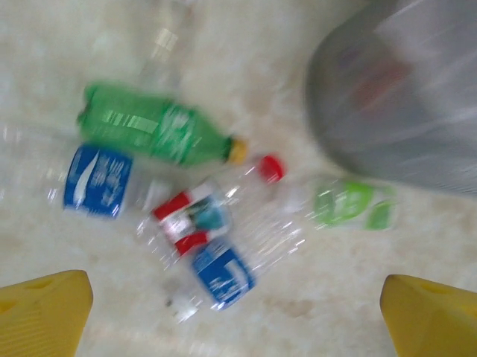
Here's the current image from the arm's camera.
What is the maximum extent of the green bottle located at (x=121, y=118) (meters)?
I'd guess 0.153 m.
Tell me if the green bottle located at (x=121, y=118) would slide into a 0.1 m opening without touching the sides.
yes
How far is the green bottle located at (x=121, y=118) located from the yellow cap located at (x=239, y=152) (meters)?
approx 0.117 m
